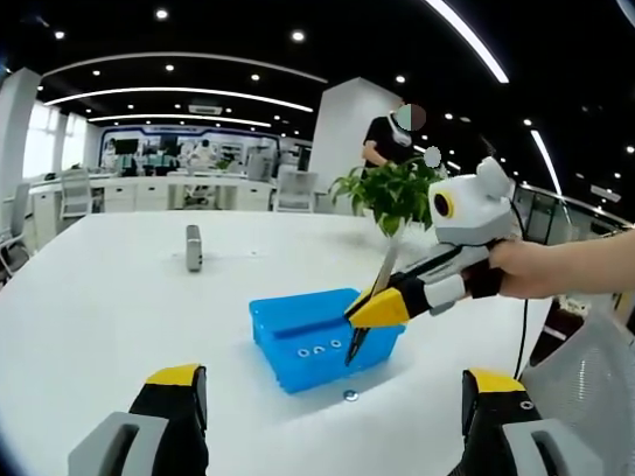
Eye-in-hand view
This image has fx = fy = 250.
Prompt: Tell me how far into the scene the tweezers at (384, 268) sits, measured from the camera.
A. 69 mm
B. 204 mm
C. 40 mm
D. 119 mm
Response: B

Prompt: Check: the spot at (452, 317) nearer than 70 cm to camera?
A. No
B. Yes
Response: B

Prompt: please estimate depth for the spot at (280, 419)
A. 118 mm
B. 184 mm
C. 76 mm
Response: B

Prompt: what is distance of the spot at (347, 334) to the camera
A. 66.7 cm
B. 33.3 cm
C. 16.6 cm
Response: B

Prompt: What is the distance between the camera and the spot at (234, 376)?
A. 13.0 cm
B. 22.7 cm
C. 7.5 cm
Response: B

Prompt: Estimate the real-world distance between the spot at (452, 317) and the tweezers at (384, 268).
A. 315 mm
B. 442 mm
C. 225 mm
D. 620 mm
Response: A

